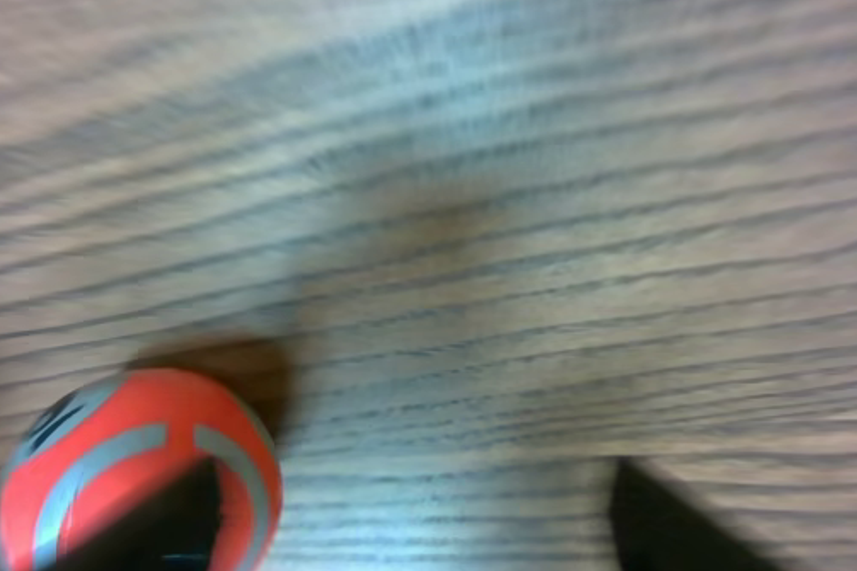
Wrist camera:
Input: How far do the fingertips need to slide left or right to match up with the red ball, in centimeters?
Output: Centering the tool tip on the red ball calls for a sideways translation of 5.3 cm left.
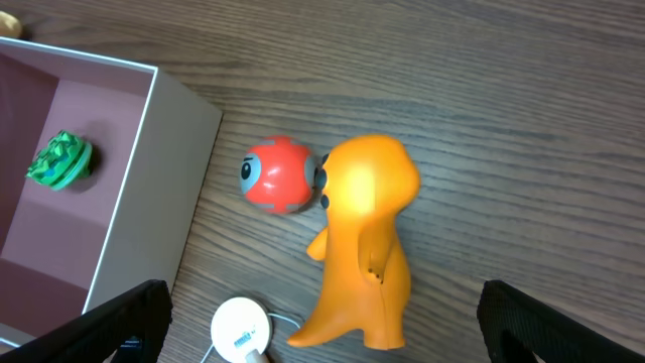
Input: How far do the fingertips need to slide left or right to match up with the painted eye near <252, 165>, in centimeters?
Output: Centering the tool tip on the painted eye near <252, 165> calls for a sideways translation of 4.8 cm left.
